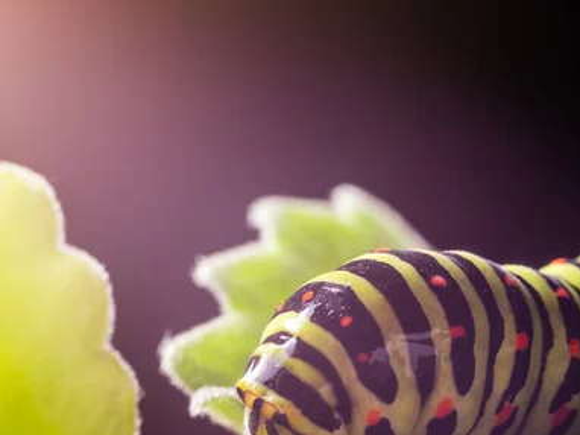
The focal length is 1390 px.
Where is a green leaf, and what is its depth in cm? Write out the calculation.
Location: (275, 280)
Endpoints: (166, 374), (369, 195)
Span in the image = sqrt((369 - 166)^2 + (374 - 195)^2) = 271 px
Actual span ≈ 1.2 cm
Depth = focal length * actual span / span in the image = 1390 * 1.2 / 271 = 6.2 cm
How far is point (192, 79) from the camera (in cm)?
7.3
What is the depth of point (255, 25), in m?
0.078
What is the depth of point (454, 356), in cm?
5.7
